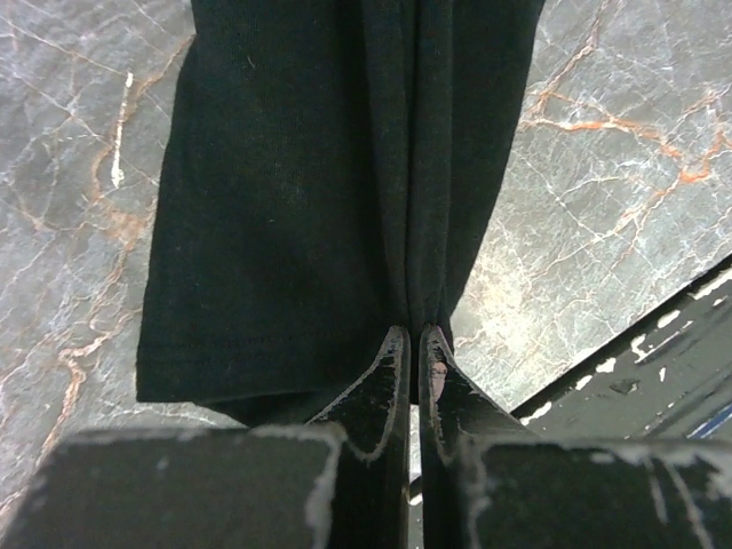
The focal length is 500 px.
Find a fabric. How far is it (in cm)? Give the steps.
Pixel: (345, 108)
Opposite edges: (162, 177), (487, 220)
Size in pixels = √((487 - 162)² + (220 - 177)²) = 328 px
Physical size ≈ 10.5 cm
Depth = focal length × physical size / size in pixels = 500 × 10.5 / 328 = 16.0 cm
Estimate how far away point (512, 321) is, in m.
0.192
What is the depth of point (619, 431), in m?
0.215
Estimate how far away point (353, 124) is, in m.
0.156
